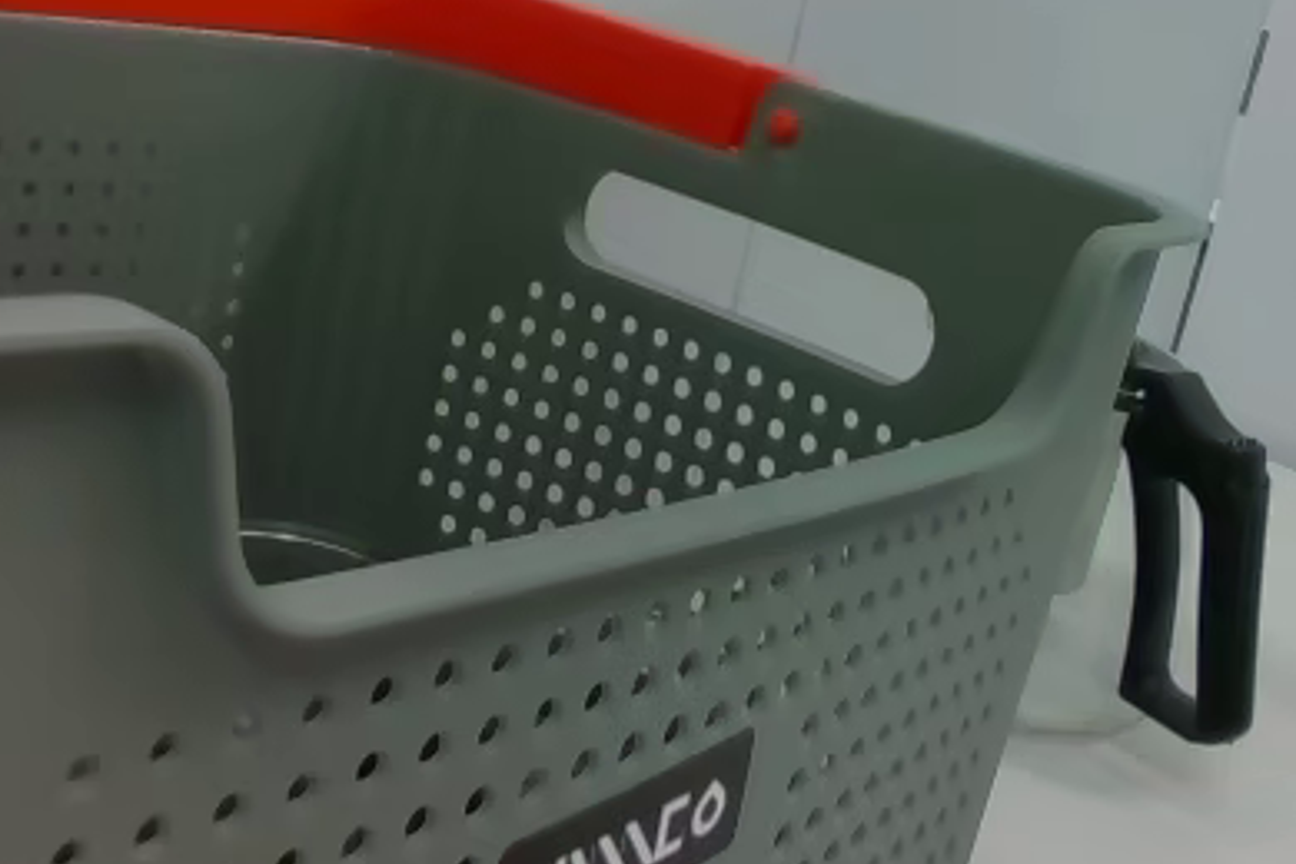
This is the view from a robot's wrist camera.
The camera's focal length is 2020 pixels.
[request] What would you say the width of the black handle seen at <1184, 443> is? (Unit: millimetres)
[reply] 39
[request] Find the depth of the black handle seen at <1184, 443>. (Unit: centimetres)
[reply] 59.7
